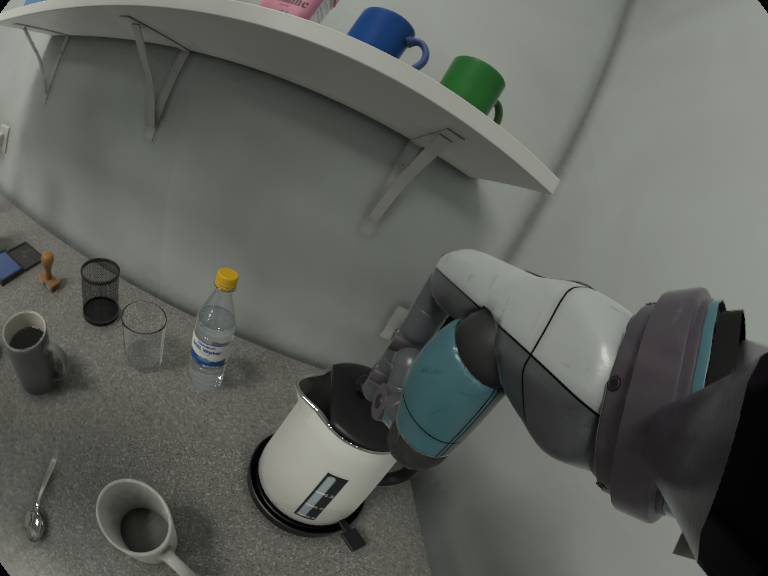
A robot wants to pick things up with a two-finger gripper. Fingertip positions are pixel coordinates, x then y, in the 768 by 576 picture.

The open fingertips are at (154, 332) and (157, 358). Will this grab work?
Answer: Yes

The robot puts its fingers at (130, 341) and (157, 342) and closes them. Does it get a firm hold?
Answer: No

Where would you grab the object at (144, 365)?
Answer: [[119, 342], [168, 344]]

